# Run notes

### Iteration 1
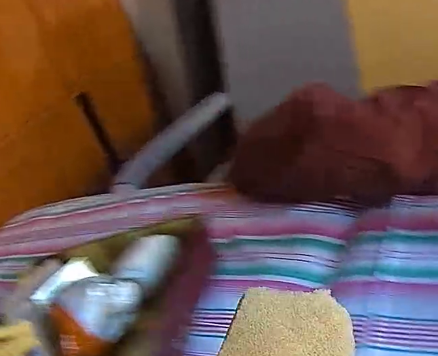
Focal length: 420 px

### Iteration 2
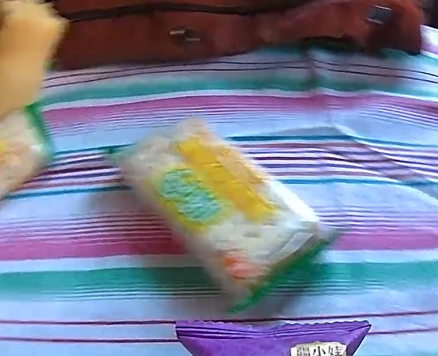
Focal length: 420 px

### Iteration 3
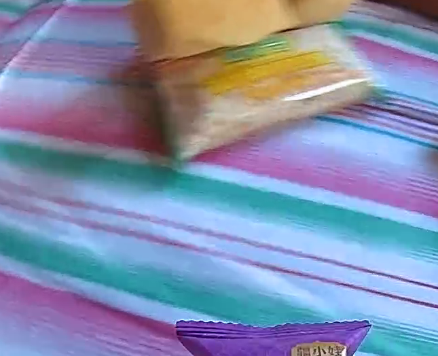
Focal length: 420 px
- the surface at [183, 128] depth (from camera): 0.172 meters
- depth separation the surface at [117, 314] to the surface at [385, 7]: 0.099 meters
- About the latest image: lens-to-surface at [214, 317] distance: 0.139 meters
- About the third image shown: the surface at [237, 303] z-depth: 0.141 meters
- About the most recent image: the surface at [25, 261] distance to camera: 0.159 meters
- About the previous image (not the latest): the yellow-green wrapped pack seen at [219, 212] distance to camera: 0.166 meters
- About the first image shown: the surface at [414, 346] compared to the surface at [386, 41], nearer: the surface at [414, 346]
